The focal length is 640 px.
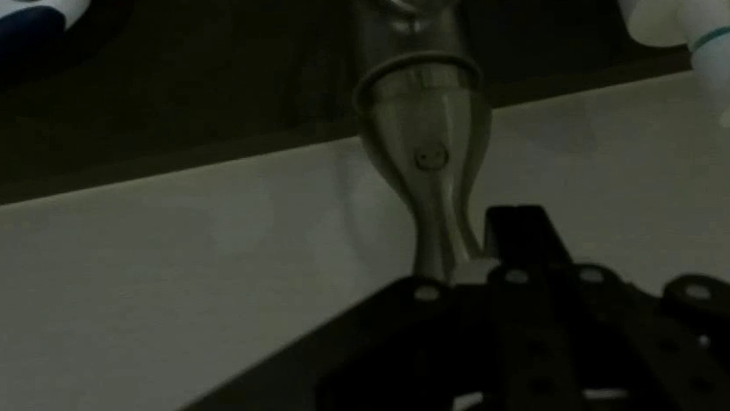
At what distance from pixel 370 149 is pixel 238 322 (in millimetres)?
154

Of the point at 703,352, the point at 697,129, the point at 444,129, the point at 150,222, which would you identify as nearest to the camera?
the point at 703,352

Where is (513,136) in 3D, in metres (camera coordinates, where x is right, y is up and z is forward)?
(0.080, 0.037, 0.339)

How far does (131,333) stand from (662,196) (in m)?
0.287

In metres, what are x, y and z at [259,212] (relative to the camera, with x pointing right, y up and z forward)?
(-0.057, -0.003, 0.352)

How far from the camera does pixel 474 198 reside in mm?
336

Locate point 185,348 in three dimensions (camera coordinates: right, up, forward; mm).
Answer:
(-93, -74, 345)

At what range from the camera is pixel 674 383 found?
0.287 feet

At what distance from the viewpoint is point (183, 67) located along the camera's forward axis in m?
0.361

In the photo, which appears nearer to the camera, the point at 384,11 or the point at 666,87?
the point at 384,11

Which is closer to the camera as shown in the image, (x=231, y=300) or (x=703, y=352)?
(x=703, y=352)

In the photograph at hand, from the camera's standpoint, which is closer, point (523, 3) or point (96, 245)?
point (523, 3)

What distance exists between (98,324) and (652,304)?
1.008ft

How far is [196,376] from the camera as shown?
1.121ft

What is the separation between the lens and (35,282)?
362 millimetres

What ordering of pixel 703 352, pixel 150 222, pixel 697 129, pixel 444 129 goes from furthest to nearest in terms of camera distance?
pixel 150 222
pixel 697 129
pixel 444 129
pixel 703 352

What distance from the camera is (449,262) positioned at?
0.200 m

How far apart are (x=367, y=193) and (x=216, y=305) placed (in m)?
0.099

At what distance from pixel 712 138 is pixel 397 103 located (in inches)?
7.85

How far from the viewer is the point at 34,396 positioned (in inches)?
13.83

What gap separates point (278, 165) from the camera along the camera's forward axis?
1.165 feet

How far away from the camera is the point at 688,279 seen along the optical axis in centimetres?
12.2

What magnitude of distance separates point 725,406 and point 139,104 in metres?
0.337
